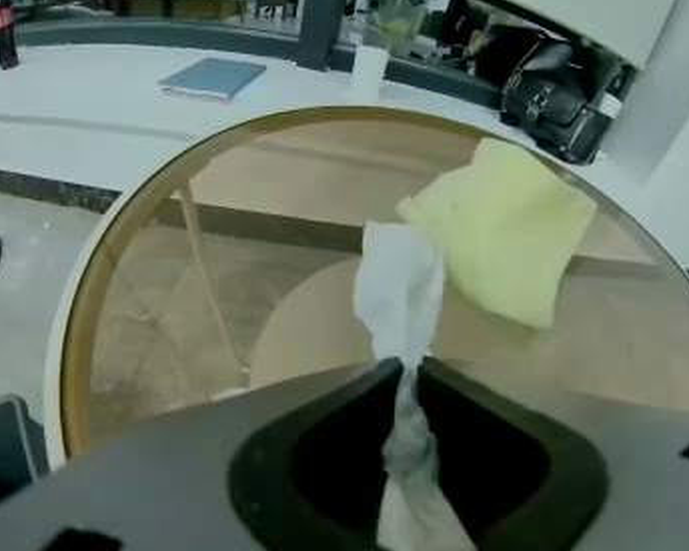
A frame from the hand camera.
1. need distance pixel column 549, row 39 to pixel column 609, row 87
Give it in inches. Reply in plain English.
The 3D distance between pixel column 549, row 39 and pixel column 609, row 87 comes to 8.7 in.
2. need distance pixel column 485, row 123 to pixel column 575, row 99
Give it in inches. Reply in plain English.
The 3D distance between pixel column 485, row 123 and pixel column 575, row 99 comes to 9.0 in.
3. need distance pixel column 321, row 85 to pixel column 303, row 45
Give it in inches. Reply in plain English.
The 3D distance between pixel column 321, row 85 and pixel column 303, row 45 comes to 5.3 in.
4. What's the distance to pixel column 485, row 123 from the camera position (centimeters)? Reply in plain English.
Along the camera's viewing axis, pixel column 485, row 123 is 62.8 cm out.
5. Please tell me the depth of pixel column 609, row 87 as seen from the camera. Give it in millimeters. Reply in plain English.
The distance from the camera to pixel column 609, row 87 is 438 mm.
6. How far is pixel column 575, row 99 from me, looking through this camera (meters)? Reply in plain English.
Relative to the camera, pixel column 575, row 99 sits at a depth of 0.477 m.
